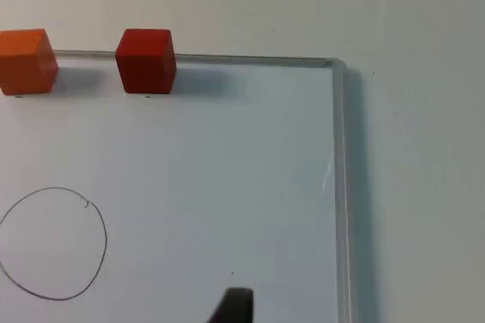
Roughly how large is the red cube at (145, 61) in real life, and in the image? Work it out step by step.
Physical size ≈ 6.6 cm
Opposite edges: (145, 29), (145, 92)
Size in pixels = 92 - 29 = 63 px
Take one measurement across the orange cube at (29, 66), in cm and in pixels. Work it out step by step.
Physical size ≈ 6.6 cm
Opposite edges: (29, 30), (29, 93)
Size in pixels = 93 - 30 = 63 px
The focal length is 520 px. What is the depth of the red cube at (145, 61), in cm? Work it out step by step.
Distance = focal length * physical size / size in pixels = 520 * 6.6 / 63 = 54.5 cm
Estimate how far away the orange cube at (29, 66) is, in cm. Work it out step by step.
Distance = focal length * physical size / size in pixels = 520 * 6.6 / 63 = 54.5 cm
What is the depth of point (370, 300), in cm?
41.0
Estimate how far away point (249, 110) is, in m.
0.554
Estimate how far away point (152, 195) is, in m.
0.478
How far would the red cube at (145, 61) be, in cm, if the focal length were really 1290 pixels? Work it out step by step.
Distance = focal length * physical size / size in pixels = 1290 * 6.6 / 63 = 135.1 cm
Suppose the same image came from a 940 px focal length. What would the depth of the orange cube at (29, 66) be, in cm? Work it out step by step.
Distance = focal length * physical size / size in pixels = 940 * 6.6 / 63 = 98.5 cm
